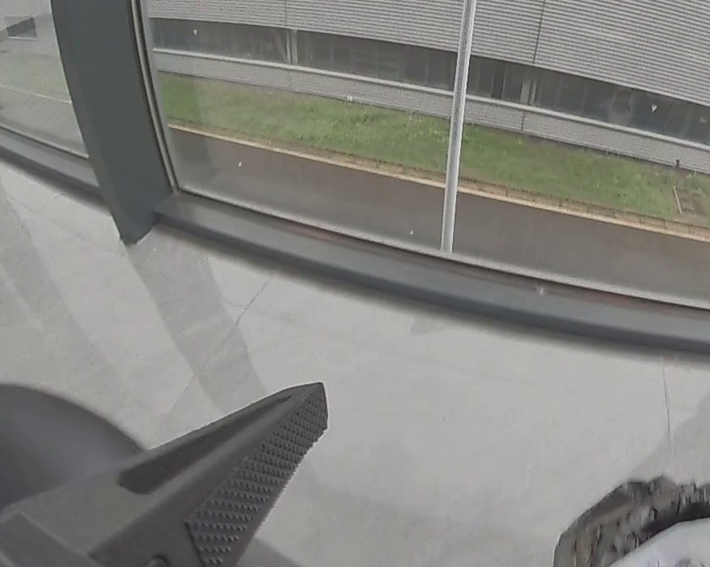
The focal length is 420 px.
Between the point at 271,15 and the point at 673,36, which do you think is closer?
the point at 673,36

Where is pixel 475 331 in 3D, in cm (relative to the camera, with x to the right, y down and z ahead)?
(21.4, 9.3, 76.0)

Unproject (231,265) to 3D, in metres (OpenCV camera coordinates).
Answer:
(-0.261, -0.032, 0.935)

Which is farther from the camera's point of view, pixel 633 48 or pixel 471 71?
pixel 471 71

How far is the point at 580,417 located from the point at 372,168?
55.9 centimetres

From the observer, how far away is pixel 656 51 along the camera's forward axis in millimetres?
402

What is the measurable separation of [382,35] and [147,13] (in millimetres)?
531

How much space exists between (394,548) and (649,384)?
49.0 centimetres

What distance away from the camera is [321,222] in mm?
911

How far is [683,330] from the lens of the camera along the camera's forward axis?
0.62 metres

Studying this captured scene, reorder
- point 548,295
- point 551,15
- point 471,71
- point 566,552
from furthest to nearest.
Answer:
point 548,295, point 471,71, point 551,15, point 566,552

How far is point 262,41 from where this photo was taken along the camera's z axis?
2.235 ft

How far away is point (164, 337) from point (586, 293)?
791 millimetres

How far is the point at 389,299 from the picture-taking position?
32.74 inches

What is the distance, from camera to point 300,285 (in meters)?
0.88

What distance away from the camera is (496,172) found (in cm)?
65.4

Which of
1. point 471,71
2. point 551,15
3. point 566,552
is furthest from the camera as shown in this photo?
point 471,71

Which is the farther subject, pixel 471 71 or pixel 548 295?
pixel 548 295

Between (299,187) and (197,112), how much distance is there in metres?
0.27

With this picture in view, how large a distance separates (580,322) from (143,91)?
1.00 m

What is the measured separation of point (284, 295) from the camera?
0.86 metres

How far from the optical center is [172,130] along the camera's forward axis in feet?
3.07

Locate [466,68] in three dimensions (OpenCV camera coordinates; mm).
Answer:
(149, -314, 551)
